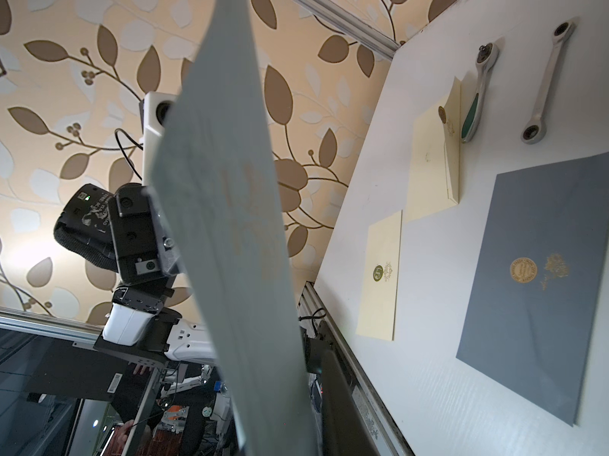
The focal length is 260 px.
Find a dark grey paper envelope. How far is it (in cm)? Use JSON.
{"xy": [528, 326], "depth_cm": 24.8}
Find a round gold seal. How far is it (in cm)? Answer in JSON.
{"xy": [523, 269], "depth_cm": 26.7}
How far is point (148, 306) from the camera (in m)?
0.332
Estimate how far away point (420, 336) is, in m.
0.366
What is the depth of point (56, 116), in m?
0.610
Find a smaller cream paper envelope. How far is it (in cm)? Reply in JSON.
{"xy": [375, 325], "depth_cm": 46.7}
